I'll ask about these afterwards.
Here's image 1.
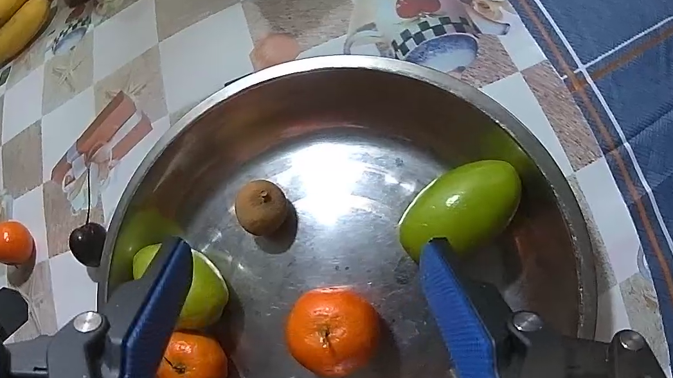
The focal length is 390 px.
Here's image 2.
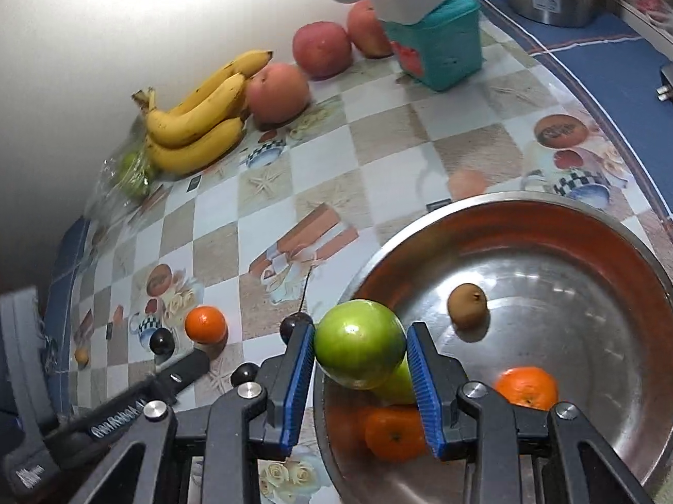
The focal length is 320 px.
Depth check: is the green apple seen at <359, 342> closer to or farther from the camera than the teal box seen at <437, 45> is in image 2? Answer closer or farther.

Closer.

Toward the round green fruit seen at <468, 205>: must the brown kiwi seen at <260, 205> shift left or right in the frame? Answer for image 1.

Right.

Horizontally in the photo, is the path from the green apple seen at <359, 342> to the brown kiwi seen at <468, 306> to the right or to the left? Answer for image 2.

Right.

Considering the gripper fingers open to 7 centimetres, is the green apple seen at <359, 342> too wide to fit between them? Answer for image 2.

No.

